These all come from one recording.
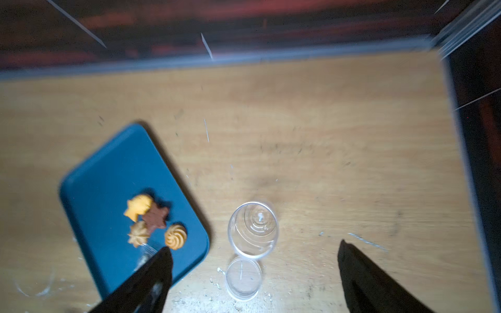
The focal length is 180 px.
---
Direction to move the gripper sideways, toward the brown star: left.
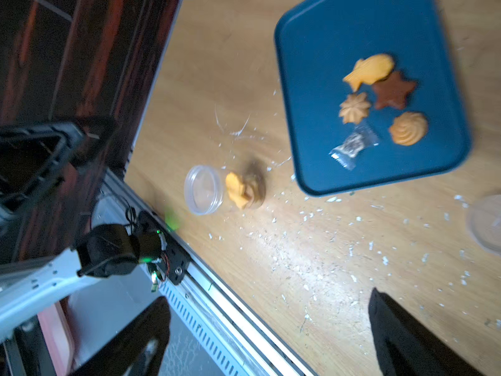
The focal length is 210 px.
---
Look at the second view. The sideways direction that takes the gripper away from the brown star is left.
